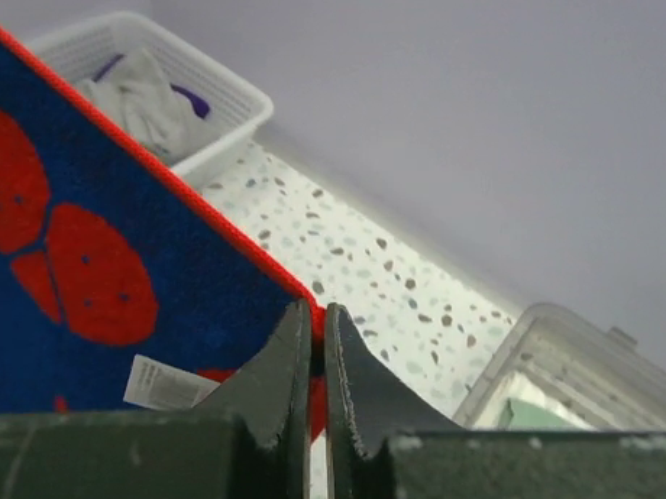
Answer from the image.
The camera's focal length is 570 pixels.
Q: Which is nearer in depth, the point at [317, 248] or the point at [629, 343]?
A: The point at [629, 343]
